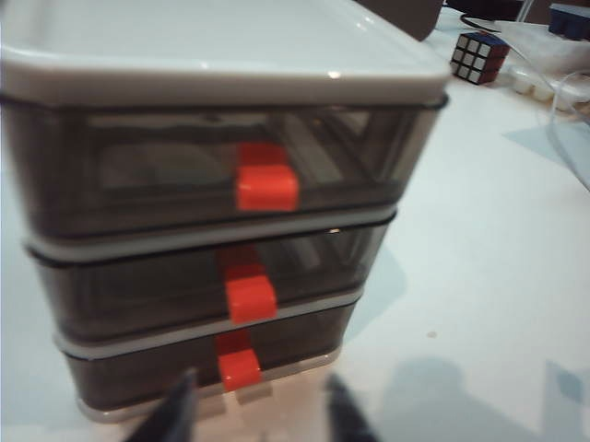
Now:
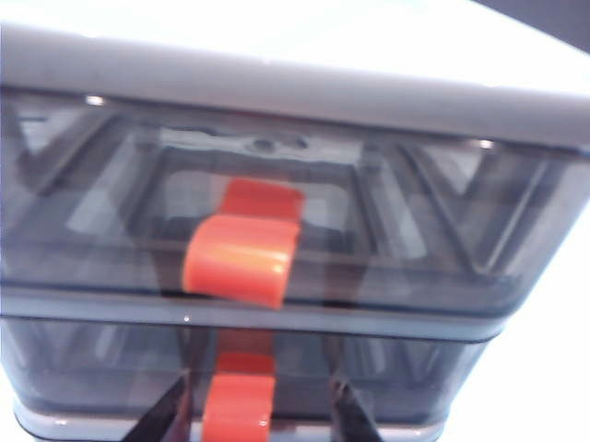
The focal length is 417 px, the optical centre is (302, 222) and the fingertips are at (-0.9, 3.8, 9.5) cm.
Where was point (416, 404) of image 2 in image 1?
[346, 278]
